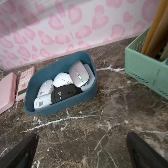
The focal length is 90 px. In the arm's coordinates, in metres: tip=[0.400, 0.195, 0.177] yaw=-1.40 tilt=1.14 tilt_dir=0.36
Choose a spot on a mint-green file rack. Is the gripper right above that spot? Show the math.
Mint-green file rack: pixel (158, 81)
Spot straight below the gripper: (107, 150)
Gap right in the image ≈ 0.136 m
Gap up in the image ≈ 0.114 m
Image right, in the arm's axes = (cos(yaw), sin(yaw)) = (cos(-1.40), sin(-1.40)) = (0.170, -0.985)
Image up, in the arm's axes = (-sin(yaw), cos(yaw)) = (0.985, 0.170)
Move = gap right × image right + gap up × image up = 0.136 × (0.170, -0.985) + 0.114 × (0.985, 0.170) = (0.135, -0.115) m
Target = tip + move = (0.400, 0.195) + (0.135, -0.115) = (0.535, 0.080) m
Distance to move = √(0.135² + (-0.115)²) = 0.177 m
Lined up (within 0.02 m)? 0.177 ≥ 0.02, so no
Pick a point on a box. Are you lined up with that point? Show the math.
Box: pixel (63, 104)
Spot straight below the gripper: (107, 150)
Gap right in the image ≈ -0.097 m
Gap up in the image ≈ 0.100 m
Image right, in the arm's axes = (cos(yaw), sin(yaw)) = (cos(-1.40), sin(-1.40)) = (0.170, -0.985)
Image up, in the arm's axes = (-sin(yaw), cos(yaw)) = (0.985, 0.170)
Move = gap right × image right + gap up × image up = -0.097 × (0.170, -0.985) + 0.100 × (0.985, 0.170) = (0.082, 0.113) m
Target = tip + move = (0.400, 0.195) + (0.082, 0.113) = (0.482, 0.308) m
Distance to move = √(0.082² + 0.113²) = 0.140 m
Lined up (within 0.02 m)? 0.140 ≥ 0.02, so no
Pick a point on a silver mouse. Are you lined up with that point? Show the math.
Silver mouse: pixel (78, 74)
Spot straight below the gripper: (107, 150)
Gap right in the image ≈ -0.048 m
Gap up in the image ≈ 0.184 m
Image right, in the arm's axes = (cos(yaw), sin(yaw)) = (cos(-1.40), sin(-1.40)) = (0.170, -0.985)
Image up, in the arm's axes = (-sin(yaw), cos(yaw)) = (0.985, 0.170)
Move = gap right × image right + gap up × image up = -0.048 × (0.170, -0.985) + 0.184 × (0.985, 0.170) = (0.173, 0.079) m
Target = tip + move = (0.400, 0.195) + (0.173, 0.079) = (0.573, 0.274) m
Distance to move = √(0.173² + 0.079²) = 0.190 m
Lined up (within 0.02 m)? 0.190 ≥ 0.02, so no
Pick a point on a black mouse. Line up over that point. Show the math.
Black mouse: pixel (65, 93)
Spot straight below the gripper: (107, 150)
Gap right in the image ≈ -0.096 m
Gap up in the image ≈ 0.133 m
Image right, in the arm's axes = (cos(yaw), sin(yaw)) = (cos(-1.40), sin(-1.40)) = (0.170, -0.985)
Image up, in the arm's axes = (-sin(yaw), cos(yaw)) = (0.985, 0.170)
Move = gap right × image right + gap up × image up = -0.096 × (0.170, -0.985) + 0.133 × (0.985, 0.170) = (0.115, 0.117) m
Target = tip + move = (0.400, 0.195) + (0.115, 0.117) = (0.515, 0.312) m
Distance to move = √(0.115² + 0.117²) = 0.164 m
Lined up already (within 0.02 m)? 0.164 ≥ 0.02, so no
